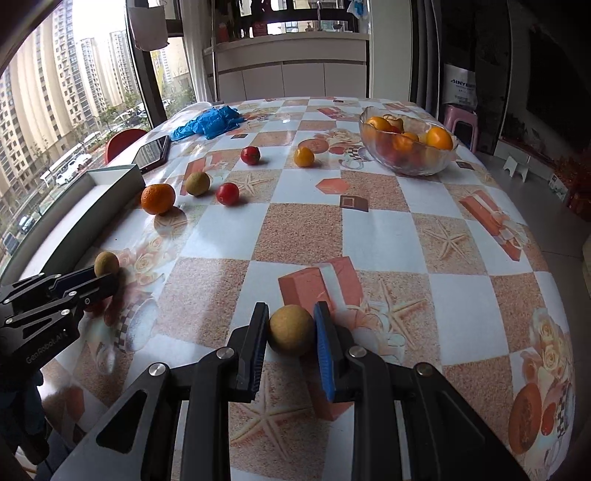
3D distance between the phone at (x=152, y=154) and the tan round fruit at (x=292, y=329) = 0.404 meters
